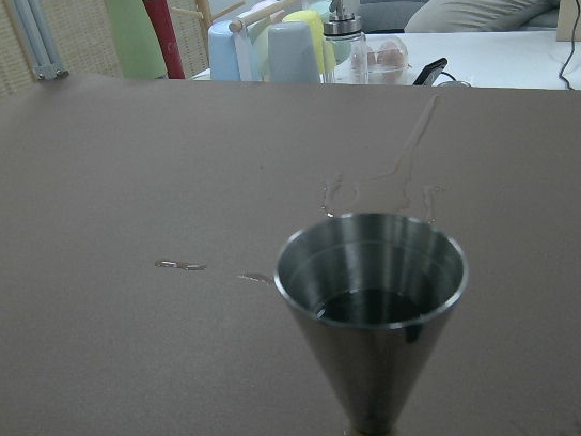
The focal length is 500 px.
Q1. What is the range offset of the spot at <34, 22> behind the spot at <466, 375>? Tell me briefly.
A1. Something like 0.522 m.

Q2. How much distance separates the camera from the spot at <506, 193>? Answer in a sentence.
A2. I'd say 0.352 m.

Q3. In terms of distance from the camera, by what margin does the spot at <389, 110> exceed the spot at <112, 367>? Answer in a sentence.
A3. The gap is 0.252 m.

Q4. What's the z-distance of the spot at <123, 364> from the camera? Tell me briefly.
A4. Estimated at 0.265 m.

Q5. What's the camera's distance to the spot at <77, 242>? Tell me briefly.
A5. Close to 0.376 m.

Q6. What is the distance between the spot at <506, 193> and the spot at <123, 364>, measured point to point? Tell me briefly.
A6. About 0.275 m, straight-line.

